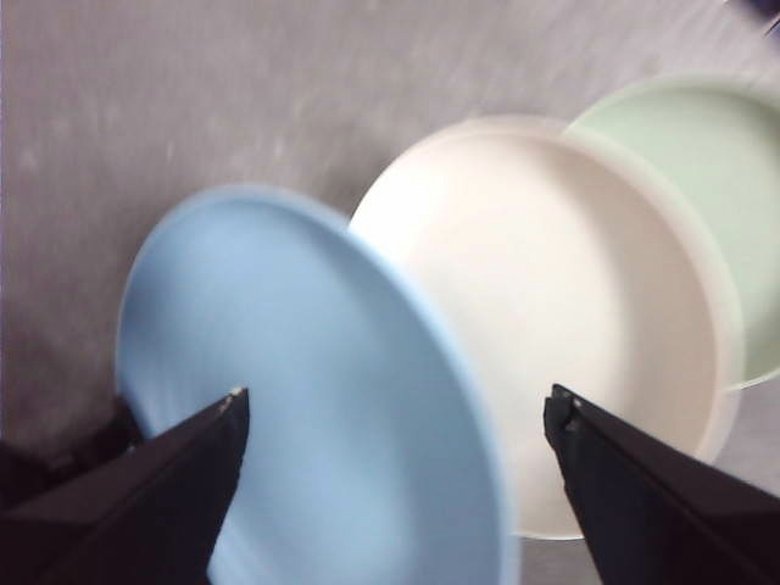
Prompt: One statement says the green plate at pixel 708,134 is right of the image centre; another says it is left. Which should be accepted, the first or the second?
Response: The first

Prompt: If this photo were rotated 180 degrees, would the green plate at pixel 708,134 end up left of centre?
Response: Yes

